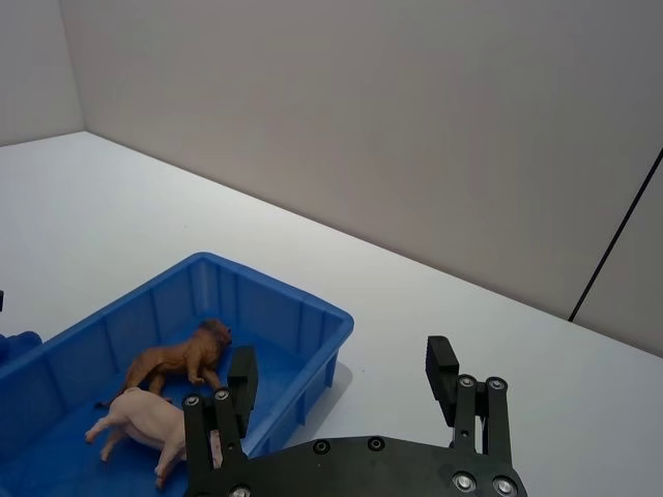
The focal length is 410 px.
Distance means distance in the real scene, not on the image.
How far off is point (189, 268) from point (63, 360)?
0.423 feet

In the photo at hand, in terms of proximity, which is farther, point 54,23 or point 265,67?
point 54,23

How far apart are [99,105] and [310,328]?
72.2cm

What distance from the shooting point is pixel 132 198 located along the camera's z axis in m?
0.640

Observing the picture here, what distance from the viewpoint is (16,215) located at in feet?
1.861

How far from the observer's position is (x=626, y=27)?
0.364 metres

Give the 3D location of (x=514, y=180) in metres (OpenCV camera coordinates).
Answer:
(0.213, -0.079, 0.468)

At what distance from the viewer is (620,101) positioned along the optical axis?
38.7 cm

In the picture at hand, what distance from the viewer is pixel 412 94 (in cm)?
48.8

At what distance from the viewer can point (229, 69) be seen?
0.612m

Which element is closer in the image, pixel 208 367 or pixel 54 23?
pixel 208 367

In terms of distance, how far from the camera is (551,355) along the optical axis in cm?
44.0

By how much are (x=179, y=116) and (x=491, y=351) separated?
0.616 metres

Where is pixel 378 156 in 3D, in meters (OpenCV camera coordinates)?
(0.065, -0.124, 0.546)

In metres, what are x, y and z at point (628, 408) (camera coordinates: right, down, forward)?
(0.286, 0.153, 0.388)

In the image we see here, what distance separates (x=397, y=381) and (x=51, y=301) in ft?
1.228

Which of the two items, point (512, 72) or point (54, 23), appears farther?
point (54, 23)

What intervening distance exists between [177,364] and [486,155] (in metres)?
0.396

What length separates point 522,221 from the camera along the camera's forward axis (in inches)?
18.98

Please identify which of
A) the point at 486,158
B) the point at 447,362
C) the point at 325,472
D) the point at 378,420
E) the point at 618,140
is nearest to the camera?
the point at 325,472

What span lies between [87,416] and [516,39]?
1.711ft

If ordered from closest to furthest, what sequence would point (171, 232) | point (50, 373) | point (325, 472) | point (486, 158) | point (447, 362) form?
point (325, 472)
point (447, 362)
point (50, 373)
point (486, 158)
point (171, 232)

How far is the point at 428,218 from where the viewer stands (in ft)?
1.789
